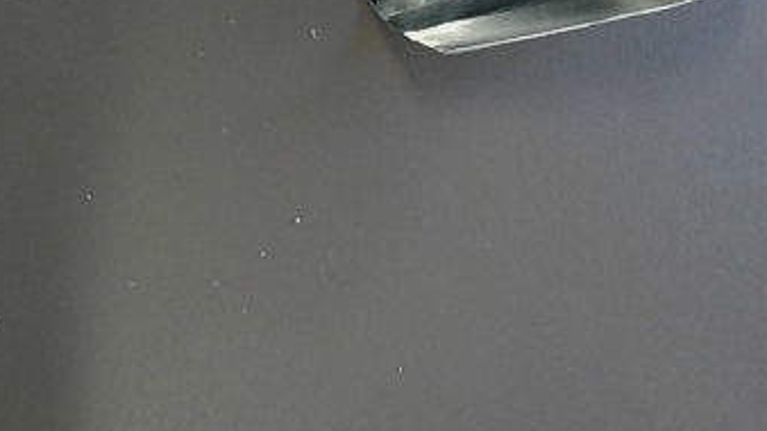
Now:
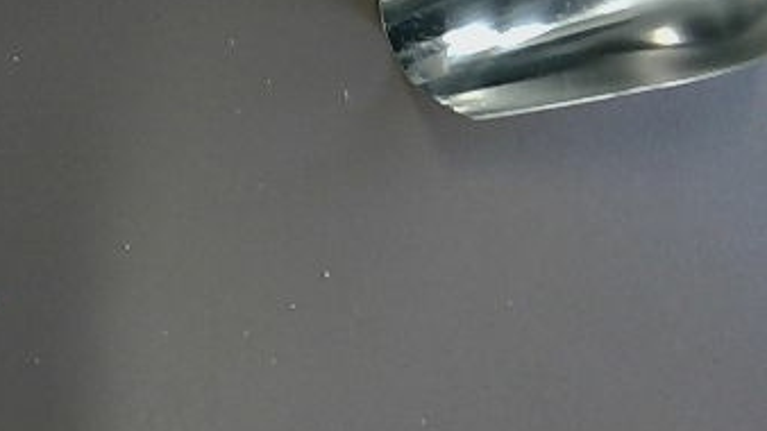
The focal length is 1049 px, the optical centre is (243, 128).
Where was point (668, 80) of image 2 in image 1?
[648, 7]
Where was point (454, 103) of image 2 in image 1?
[425, 37]
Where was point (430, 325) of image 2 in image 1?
[406, 271]
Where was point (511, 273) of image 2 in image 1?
[490, 215]
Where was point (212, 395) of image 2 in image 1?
[181, 348]
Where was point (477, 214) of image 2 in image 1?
[453, 154]
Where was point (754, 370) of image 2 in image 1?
[744, 310]
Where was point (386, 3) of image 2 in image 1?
out of view
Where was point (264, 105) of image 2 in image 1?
[228, 46]
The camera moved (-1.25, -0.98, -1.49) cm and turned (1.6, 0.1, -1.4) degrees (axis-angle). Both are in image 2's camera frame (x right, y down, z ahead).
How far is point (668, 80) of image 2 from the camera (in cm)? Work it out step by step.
Same point in image 1: (648, 7)
Lens distortion: small
With the camera's turn undone = (648, 7) rotated by (-1.6, -0.1, 1.4) degrees = (647, 47)
Parallax in y = 47 - 80 = -33 px
Pixels from centre = 47 - 128 = -81 px
Depth = (focal length * move down - pixels from centre * move ahead) / parallax = (1049 * (-0.98) - (-81) * (-1.49)) / (-33) = (-1028.02 - 120.69) / (-33) = -1148.71 / (-33) = 34.8 cm
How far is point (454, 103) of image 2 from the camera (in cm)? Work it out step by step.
Same point in image 1: (425, 37)
Lens distortion: small
With the camera's turn undone = (425, 37) rotated by (-1.6, -0.1, 1.4) degrees = (425, 71)
Parallax in y = 71 - 103 = -32 px
Pixels from centre = 71 - 128 = -57 px
Depth = (focal length * move down - pixels from centre * move ahead) / parallax = (1049 * (-0.98) - (-57) * (-1.49)) / (-32) = (-1028.02 - 84.93) / (-32) = -1112.95 / (-32) = 34.8 cm
